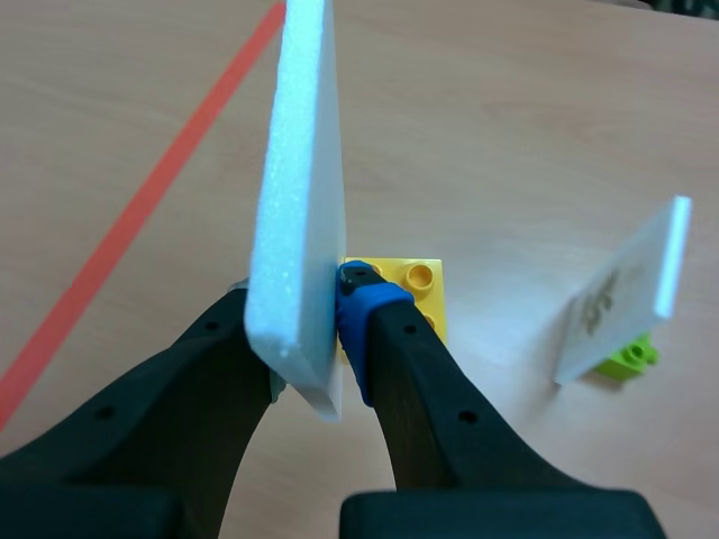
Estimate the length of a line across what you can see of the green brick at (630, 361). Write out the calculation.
True size ≈ 3.1 cm
Opposite edges: (605, 377), (653, 347)
Apparent size = √((653 - 605)² + (377 - 347)²) = 57 px
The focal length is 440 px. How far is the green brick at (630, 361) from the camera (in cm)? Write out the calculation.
Distance from the camera = focal length · true size / apparent size = 440 · 3.1 / 57 = 23.9 cm
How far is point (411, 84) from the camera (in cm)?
38.1
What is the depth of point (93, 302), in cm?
27.8
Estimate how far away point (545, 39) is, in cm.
41.3
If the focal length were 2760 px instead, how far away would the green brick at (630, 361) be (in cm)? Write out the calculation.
Distance from the camera = focal length · true size / apparent size = 2760 · 3.1 / 57 = 150.1 cm
